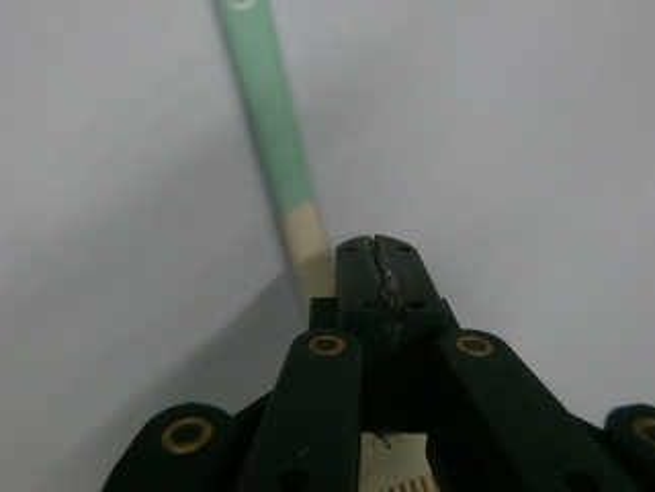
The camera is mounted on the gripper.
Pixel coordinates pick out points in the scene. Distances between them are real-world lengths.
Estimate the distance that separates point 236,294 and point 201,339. Roughly 1.7 centimetres in a straight line.
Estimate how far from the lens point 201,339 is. 13.2 centimetres.
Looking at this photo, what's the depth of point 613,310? The depth is 14.0 centimetres.
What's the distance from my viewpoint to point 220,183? That's 13.6 centimetres.
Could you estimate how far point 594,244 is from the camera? It's roughly 14.3 centimetres from the lens.
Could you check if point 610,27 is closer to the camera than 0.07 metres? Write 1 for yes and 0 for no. 0
